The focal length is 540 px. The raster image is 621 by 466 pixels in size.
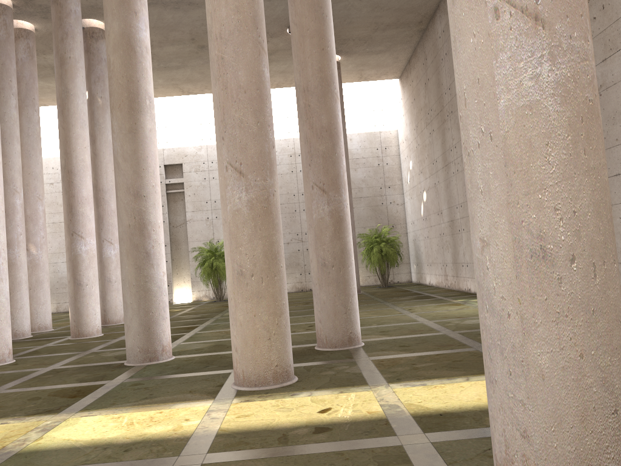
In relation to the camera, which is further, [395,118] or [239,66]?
[395,118]

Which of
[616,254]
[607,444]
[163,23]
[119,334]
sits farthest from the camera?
[163,23]

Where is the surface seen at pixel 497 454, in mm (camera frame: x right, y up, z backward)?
(1106, -1307, -3179)

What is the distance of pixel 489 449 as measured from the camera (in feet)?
13.5

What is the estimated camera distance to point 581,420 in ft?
9.28

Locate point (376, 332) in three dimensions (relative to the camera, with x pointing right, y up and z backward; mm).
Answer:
(1359, -2029, -11005)

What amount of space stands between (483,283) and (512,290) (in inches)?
8.8

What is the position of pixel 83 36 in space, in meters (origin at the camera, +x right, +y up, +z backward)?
(-7.87, 6.84, -18.68)

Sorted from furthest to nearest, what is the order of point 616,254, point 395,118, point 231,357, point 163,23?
point 395,118
point 163,23
point 231,357
point 616,254

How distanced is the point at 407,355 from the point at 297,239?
67.3 ft

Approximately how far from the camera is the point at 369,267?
28.6 metres

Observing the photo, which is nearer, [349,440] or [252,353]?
[349,440]

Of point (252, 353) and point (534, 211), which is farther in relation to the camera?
point (252, 353)

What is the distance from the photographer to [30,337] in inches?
642

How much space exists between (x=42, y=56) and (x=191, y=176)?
9.43 meters

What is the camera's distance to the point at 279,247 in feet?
23.2

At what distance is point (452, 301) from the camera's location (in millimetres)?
16071

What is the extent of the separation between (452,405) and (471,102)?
3.34m

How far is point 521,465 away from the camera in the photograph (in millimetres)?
2984

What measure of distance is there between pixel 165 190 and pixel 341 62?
1139 cm

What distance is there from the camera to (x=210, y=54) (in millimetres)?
7231

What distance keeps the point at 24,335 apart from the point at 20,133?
22.3 ft

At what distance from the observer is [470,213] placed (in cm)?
330
